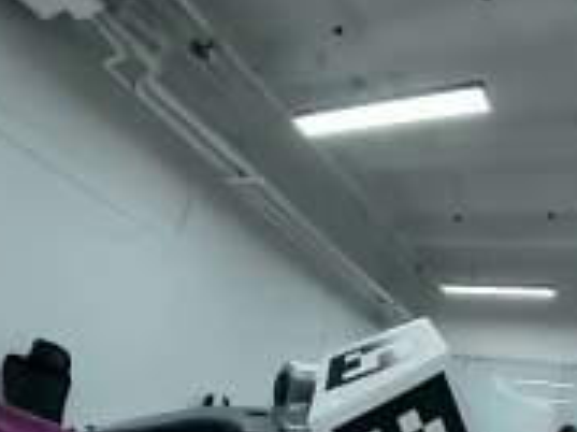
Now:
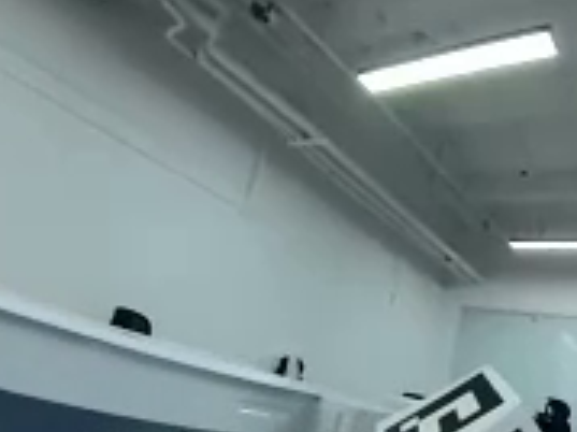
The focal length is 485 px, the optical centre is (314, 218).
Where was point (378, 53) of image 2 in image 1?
[317, 96]
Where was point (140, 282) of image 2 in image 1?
[63, 312]
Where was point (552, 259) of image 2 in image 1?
[484, 303]
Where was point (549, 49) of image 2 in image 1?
[483, 105]
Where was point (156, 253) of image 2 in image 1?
[82, 284]
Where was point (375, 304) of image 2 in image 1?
[306, 343]
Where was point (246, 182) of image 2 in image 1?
[179, 216]
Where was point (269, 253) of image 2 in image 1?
[198, 289]
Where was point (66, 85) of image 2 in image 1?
out of view
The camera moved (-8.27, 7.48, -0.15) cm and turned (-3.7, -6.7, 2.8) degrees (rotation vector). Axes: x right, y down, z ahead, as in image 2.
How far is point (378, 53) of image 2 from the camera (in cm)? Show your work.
Match in image 1: (317, 96)
Lens distortion: too large to triangulate
Depth ≈ 389.9 cm
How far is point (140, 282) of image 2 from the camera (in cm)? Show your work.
Match in image 1: (63, 312)
Lens distortion: too large to triangulate
Depth ≈ 318.1 cm
